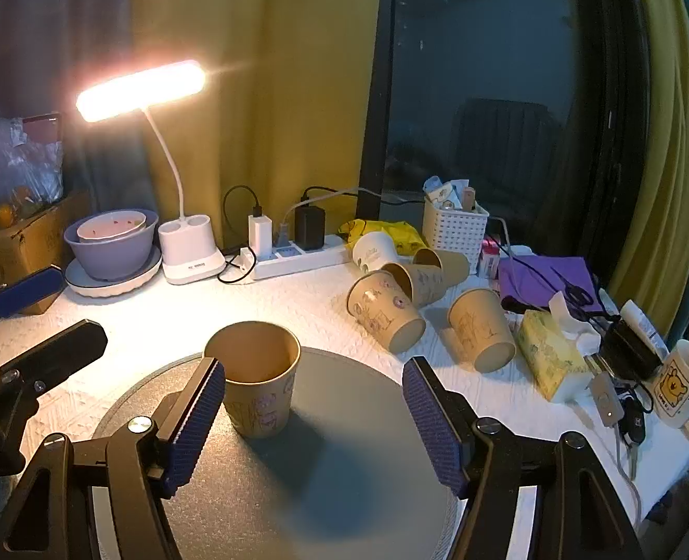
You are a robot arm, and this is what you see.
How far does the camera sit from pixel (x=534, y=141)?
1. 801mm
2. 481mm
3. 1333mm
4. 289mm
1.
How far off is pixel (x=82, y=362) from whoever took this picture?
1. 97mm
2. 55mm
1.
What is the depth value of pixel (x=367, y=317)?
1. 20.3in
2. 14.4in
2.
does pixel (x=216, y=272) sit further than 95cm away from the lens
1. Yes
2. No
2.
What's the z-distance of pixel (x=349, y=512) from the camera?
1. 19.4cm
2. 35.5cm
1.
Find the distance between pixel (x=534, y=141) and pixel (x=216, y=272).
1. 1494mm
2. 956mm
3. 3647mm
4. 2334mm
2.
